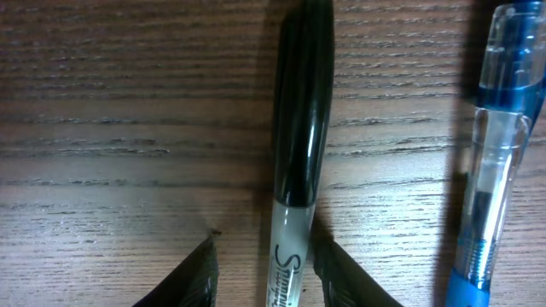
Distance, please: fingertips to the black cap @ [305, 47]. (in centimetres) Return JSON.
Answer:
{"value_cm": 6.7}
